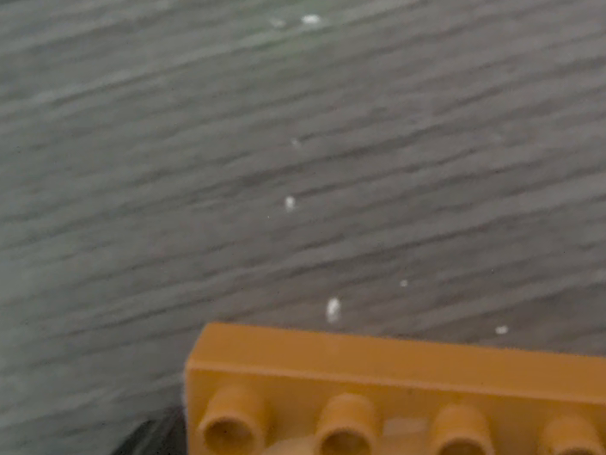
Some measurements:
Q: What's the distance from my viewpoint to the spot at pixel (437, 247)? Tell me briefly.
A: The z-distance from the camera to the spot at pixel (437, 247) is 0.083 m.
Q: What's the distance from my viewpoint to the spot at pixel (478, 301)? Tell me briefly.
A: The z-distance from the camera to the spot at pixel (478, 301) is 0.085 m.
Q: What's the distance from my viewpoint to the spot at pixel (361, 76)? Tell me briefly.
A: The z-distance from the camera to the spot at pixel (361, 76) is 0.074 m.
